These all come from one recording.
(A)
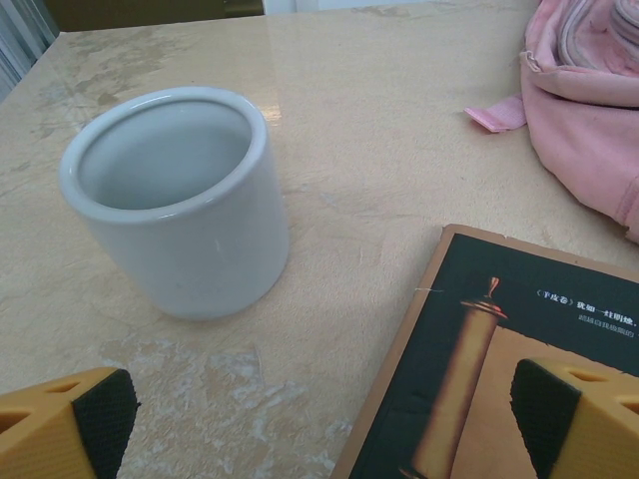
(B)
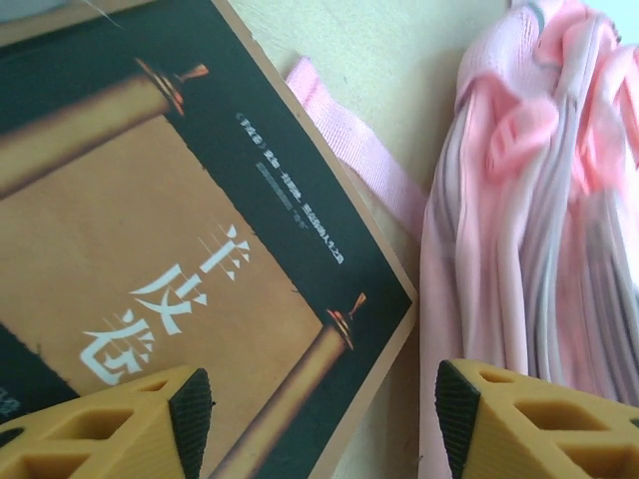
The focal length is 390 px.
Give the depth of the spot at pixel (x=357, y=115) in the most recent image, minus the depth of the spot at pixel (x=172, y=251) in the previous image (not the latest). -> 47 millimeters
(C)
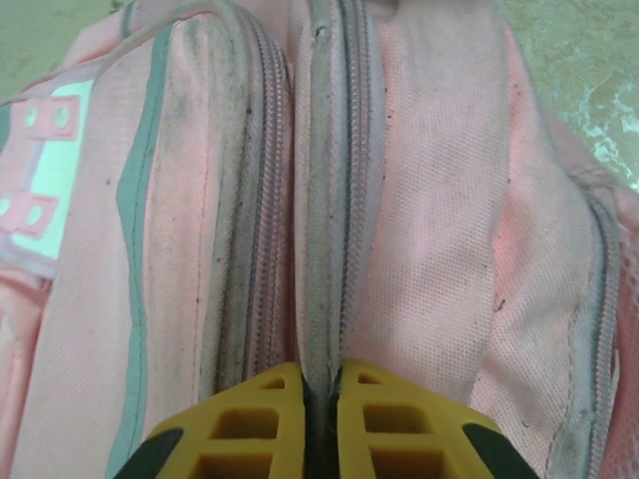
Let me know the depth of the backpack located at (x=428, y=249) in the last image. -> 99 millimeters
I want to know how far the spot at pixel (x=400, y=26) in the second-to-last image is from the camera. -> 212 millimeters
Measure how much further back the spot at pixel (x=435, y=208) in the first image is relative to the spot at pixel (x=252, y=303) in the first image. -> 27 millimeters
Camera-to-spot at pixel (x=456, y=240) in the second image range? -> 141 millimeters
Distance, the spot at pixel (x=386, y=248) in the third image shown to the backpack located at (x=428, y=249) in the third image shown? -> 11 millimeters
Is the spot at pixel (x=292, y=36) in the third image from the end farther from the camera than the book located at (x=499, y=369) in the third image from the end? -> yes
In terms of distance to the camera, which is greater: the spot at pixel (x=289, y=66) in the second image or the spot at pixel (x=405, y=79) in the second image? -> the spot at pixel (x=405, y=79) in the second image
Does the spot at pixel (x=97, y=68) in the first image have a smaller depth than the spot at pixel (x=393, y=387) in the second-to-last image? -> no
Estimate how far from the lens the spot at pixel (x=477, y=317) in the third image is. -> 96 millimeters
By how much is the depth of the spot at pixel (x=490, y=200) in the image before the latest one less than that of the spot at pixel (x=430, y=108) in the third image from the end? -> 105 millimeters
